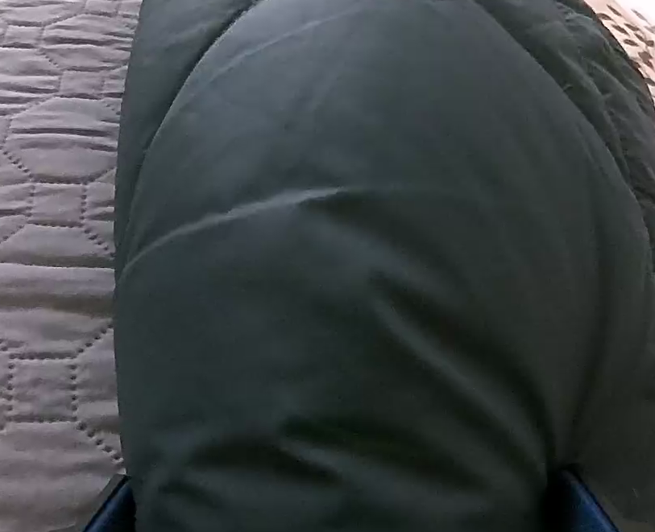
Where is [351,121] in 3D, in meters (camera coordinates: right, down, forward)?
(0.004, -0.027, 0.087)

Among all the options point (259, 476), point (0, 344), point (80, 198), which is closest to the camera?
point (259, 476)

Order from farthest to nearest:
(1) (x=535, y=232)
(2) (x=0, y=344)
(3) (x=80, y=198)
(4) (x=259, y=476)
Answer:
(3) (x=80, y=198)
(2) (x=0, y=344)
(1) (x=535, y=232)
(4) (x=259, y=476)

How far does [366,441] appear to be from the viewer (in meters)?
0.073

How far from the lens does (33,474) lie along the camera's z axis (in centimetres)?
10.7

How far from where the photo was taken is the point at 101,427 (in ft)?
0.409

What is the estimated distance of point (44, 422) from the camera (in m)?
0.117

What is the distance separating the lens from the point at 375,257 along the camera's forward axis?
0.080 m

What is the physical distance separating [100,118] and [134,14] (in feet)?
0.298

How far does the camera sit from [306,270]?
3.12 inches

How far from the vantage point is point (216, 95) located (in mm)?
96

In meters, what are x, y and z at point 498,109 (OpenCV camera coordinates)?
(0.035, -0.034, 0.096)

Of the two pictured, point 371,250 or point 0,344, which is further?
point 0,344

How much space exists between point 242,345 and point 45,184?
4.95 inches

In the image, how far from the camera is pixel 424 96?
3.57 inches

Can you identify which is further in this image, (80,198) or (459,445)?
(80,198)

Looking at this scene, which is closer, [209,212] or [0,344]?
[209,212]

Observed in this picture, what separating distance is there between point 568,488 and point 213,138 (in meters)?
0.102

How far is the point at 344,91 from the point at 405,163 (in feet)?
0.061

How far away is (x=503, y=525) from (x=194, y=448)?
0.195 feet

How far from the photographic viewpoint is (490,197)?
90mm

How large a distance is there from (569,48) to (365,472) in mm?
136

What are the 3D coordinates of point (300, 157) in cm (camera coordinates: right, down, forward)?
(-0.5, -1.9, 8.5)
